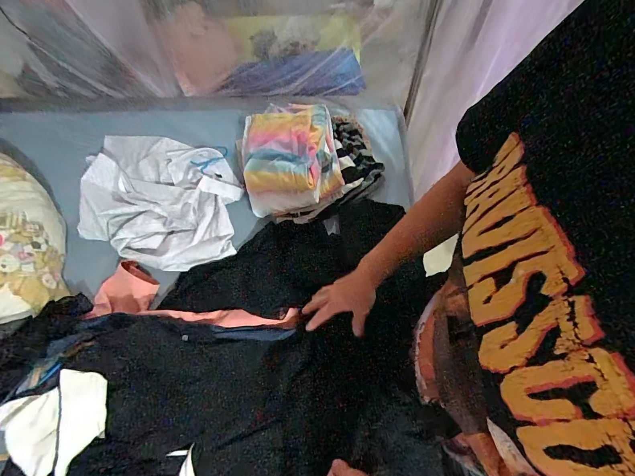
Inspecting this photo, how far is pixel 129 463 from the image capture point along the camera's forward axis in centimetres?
52.4

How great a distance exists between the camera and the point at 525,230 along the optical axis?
0.193 meters

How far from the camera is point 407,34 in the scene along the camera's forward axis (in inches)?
34.86

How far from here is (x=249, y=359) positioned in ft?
1.944

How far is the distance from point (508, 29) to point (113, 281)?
87.0 cm

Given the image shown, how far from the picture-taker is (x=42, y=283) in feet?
2.065

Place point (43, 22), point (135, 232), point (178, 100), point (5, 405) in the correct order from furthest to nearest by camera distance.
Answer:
point (178, 100) > point (43, 22) > point (135, 232) > point (5, 405)

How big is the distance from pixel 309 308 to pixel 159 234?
1.361ft

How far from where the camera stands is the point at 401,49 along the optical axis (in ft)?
3.022

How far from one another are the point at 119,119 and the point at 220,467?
925 mm

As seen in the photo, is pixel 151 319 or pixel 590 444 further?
pixel 151 319

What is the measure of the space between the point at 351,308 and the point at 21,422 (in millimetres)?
568

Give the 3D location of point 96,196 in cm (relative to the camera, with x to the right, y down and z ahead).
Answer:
(-52.4, -9.9, 74.4)

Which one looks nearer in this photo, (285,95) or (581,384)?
(581,384)

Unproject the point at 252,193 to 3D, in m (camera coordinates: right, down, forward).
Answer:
(-0.153, -0.105, 0.737)

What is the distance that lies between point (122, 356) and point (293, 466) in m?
0.369

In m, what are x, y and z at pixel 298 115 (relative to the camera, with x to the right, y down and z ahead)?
(-0.044, -0.290, 0.739)

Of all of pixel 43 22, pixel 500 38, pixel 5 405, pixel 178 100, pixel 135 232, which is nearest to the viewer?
pixel 500 38

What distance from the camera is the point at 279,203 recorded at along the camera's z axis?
2.351 ft

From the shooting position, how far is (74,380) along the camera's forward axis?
1.714 feet

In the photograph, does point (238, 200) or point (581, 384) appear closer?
point (581, 384)

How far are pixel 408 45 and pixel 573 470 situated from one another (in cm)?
103.1

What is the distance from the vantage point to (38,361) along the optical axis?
0.551 m
